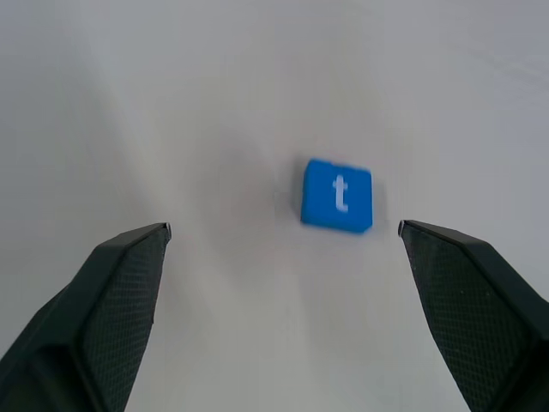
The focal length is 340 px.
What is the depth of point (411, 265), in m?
0.100
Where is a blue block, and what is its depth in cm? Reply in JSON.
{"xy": [336, 189], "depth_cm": 16.9}
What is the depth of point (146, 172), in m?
0.168
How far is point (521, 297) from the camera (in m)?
0.061
